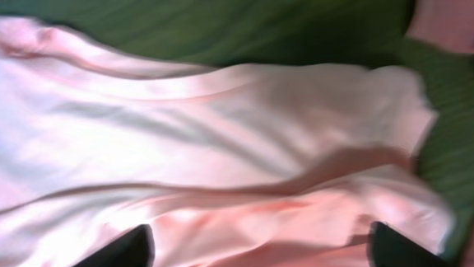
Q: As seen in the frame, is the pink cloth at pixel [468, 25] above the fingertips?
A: Yes.
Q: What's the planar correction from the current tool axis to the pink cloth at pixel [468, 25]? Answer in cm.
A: Right 13.9 cm and up 7.1 cm.
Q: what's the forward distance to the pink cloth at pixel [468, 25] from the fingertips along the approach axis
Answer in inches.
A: 4.8 in.
